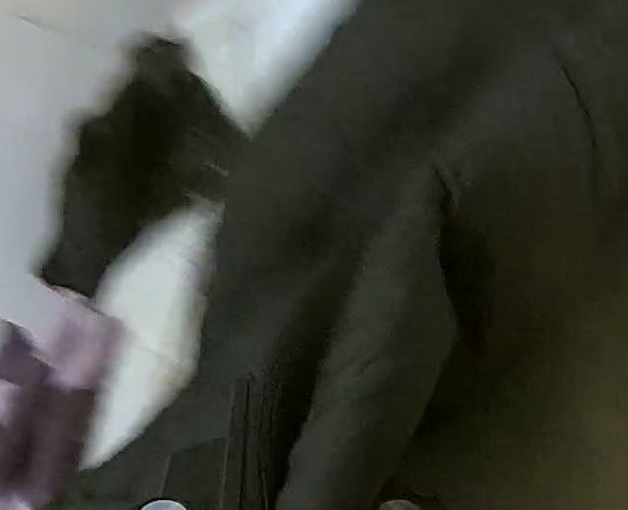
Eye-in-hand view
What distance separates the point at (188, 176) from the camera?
Approx. 42.1 in

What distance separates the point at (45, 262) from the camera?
Approx. 49.9 in

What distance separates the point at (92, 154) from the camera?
Approx. 45.0 in

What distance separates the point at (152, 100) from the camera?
Approx. 41.0 in

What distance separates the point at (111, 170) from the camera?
Approx. 39.8 in

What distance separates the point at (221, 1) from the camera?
Approx. 44.9 in

